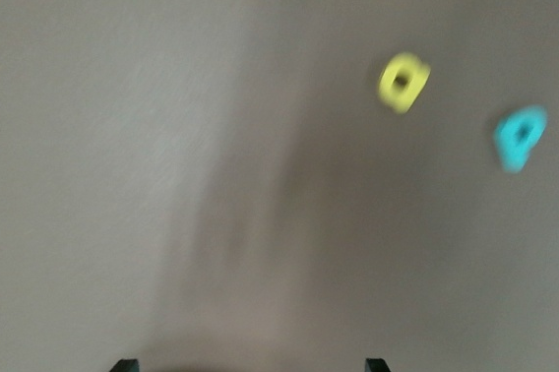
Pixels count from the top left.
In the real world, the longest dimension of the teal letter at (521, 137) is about 0.04 meters.
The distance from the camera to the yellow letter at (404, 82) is 0.23 meters.
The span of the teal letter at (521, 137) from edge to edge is 0.03 meters.
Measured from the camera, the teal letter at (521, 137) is 0.24 meters away.
